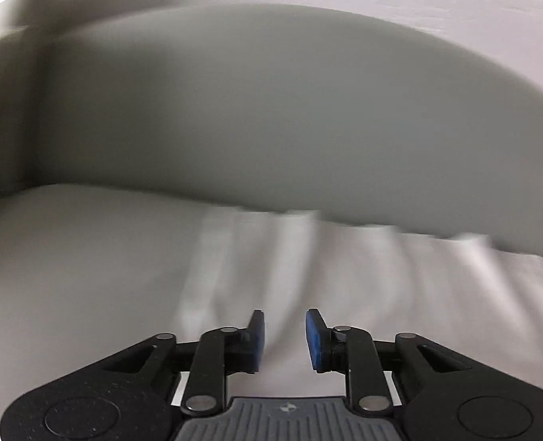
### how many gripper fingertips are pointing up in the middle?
there are two.

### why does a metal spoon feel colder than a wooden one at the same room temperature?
metal conducts heat away from your hand faster than wood does.

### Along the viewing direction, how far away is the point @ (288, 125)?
I'd say 13.8 inches.

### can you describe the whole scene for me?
a black two-fingered gripper reaches in from the bottom of the view with its jaws open. behind it is a blurry, pale grey surface with soft folds, like draped fabric, and a smooth darker grey curved shape rises behind that. the top right corner is a lighter, slightly pinkish area.

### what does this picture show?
it shows an open black gripper in front of a blurry pale grey, folded surface with a darker grey curved shape behind it.

